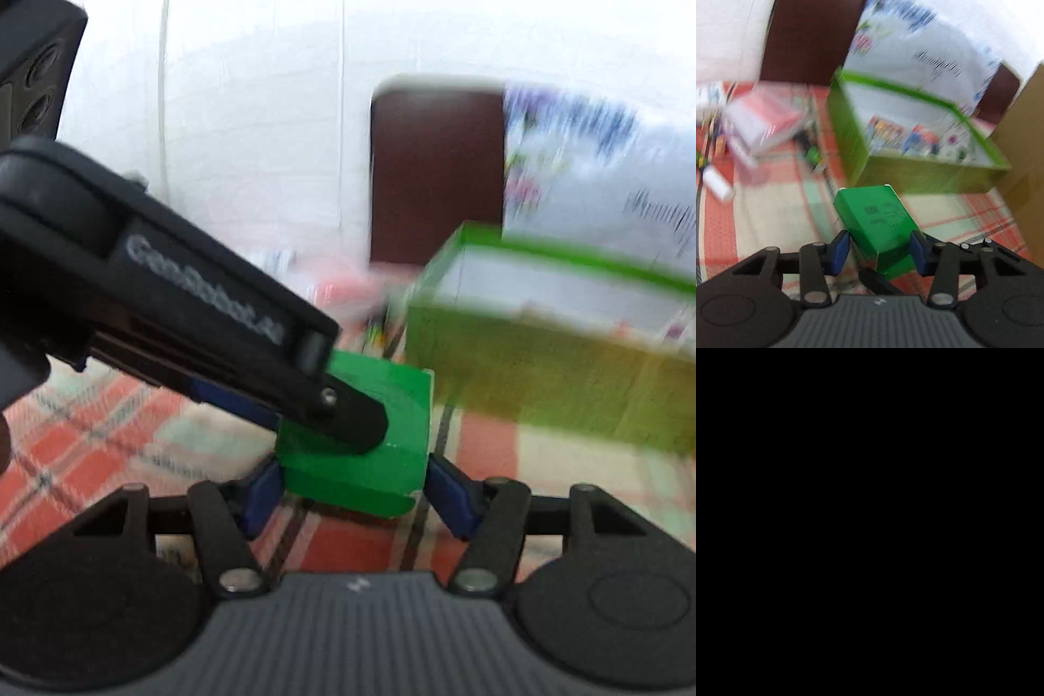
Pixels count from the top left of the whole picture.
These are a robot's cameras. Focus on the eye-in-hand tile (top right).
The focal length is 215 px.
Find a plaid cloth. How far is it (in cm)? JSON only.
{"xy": [697, 201], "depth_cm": 15.1}
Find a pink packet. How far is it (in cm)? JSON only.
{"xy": [767, 123], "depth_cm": 21.2}
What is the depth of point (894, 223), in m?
0.150
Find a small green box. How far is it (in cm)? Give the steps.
Location: (881, 218)
Endpoints: (854, 242), (908, 212)
Apparent size = sqrt((908 - 854)^2 + (242 - 212)^2) = 62 px
True size ≈ 4.6 cm
Depth = focal length * true size / apparent size = 215 * 4.6 / 62 = 16.0 cm
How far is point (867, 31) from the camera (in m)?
0.346
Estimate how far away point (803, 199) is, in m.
0.205
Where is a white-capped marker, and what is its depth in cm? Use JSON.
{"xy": [716, 181], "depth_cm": 16.0}
